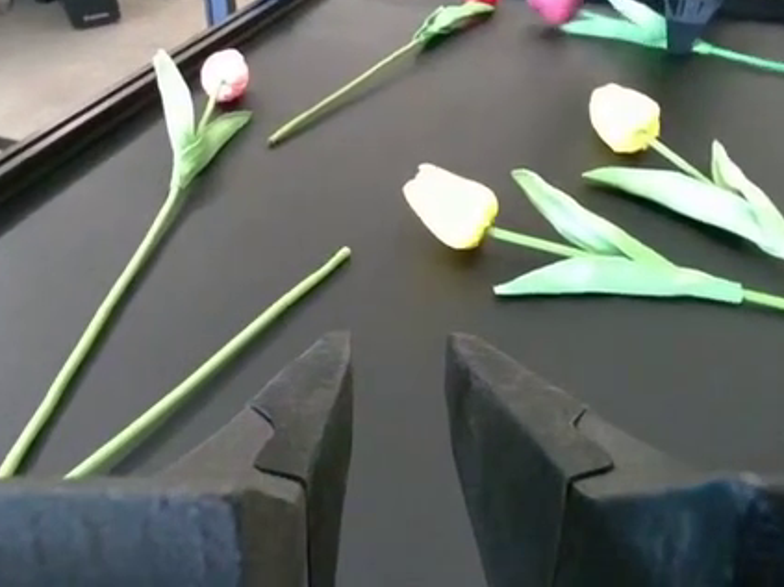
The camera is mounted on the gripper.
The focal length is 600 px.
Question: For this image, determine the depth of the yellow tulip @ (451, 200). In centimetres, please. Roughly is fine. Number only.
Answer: 28

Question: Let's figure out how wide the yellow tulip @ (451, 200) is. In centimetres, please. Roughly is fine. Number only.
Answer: 3

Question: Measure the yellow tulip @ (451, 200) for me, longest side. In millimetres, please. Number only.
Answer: 45

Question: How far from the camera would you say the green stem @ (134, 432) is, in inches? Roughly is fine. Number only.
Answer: 8

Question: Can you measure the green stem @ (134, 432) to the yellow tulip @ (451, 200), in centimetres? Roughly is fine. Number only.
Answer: 17

